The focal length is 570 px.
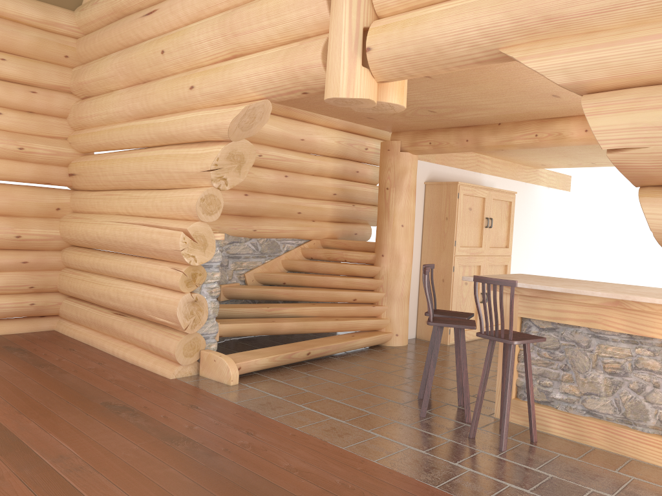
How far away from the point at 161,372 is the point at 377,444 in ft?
8.72

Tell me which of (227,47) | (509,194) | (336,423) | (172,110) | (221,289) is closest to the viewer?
(336,423)

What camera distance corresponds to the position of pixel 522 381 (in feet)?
16.7

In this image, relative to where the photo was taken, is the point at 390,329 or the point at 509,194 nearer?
the point at 390,329

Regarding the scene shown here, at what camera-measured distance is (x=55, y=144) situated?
25.4 ft

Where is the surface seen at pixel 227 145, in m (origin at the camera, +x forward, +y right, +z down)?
(5.57, -1.00, -0.99)

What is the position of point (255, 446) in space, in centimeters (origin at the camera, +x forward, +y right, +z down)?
(421, -56, 146)

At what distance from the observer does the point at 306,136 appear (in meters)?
8.45

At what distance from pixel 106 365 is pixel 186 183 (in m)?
2.18

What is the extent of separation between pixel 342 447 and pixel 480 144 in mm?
4439

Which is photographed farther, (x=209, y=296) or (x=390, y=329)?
(x=390, y=329)

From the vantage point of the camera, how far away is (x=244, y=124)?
5.33m

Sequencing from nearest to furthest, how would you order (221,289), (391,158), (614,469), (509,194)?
(614,469) < (221,289) < (391,158) < (509,194)

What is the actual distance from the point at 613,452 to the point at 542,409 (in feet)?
2.04

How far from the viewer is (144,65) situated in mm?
6438

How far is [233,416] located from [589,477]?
277cm

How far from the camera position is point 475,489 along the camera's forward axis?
3.71 meters

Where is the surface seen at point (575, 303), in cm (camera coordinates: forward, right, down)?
(472, 201, 46)

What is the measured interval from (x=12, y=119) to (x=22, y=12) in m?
1.37

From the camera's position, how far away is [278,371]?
6388mm

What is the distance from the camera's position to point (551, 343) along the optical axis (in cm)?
489

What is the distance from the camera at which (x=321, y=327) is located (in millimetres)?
7377

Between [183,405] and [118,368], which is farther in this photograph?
[118,368]
